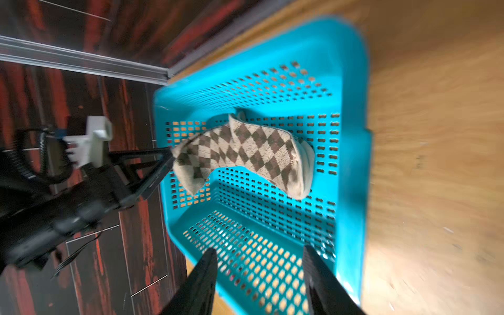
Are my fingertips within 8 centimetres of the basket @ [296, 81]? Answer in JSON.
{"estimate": false}
